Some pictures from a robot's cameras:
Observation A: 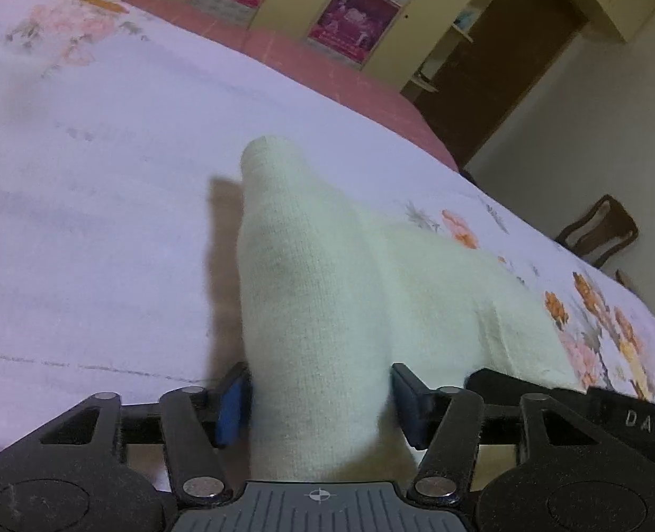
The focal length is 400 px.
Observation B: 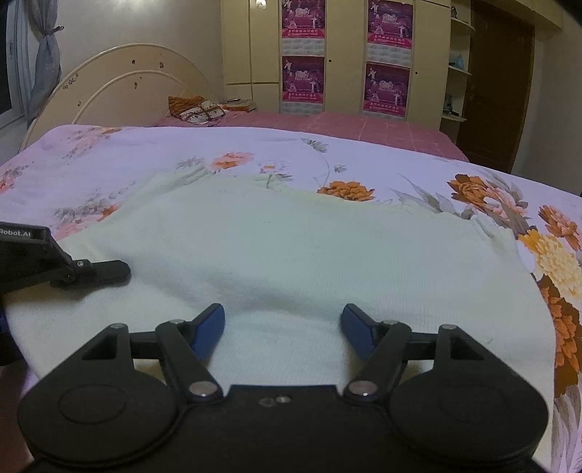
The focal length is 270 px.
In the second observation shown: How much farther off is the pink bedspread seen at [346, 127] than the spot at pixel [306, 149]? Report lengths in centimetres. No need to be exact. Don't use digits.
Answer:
one hundred four centimetres
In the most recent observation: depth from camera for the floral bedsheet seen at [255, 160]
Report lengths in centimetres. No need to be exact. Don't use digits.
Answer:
thirty-six centimetres
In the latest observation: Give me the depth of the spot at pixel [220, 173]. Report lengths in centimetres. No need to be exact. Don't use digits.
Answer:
thirty-three centimetres
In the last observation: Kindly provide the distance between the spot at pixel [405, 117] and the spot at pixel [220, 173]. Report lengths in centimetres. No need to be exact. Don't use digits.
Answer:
two hundred thirty-three centimetres
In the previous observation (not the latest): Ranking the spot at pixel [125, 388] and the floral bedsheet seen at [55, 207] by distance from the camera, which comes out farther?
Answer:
the floral bedsheet seen at [55, 207]
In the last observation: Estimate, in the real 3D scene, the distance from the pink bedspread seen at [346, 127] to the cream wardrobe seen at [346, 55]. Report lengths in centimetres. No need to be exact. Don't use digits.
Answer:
one hundred seven centimetres
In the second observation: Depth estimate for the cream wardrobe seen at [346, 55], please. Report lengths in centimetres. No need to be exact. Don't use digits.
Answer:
one hundred eighty-five centimetres
